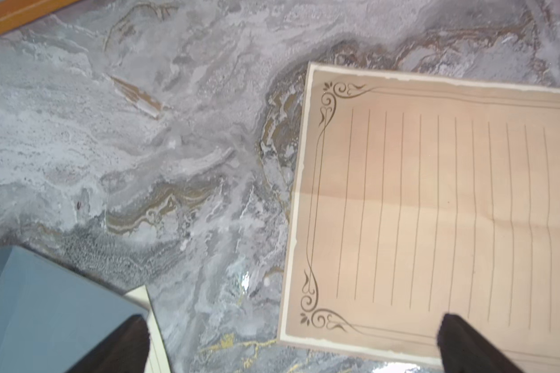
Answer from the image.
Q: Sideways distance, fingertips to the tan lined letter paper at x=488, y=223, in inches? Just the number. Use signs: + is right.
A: 5.3
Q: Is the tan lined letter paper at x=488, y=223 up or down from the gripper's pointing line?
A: down
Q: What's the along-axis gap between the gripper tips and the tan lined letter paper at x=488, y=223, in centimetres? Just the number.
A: 10.5
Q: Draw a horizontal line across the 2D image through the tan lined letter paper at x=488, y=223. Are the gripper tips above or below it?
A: below
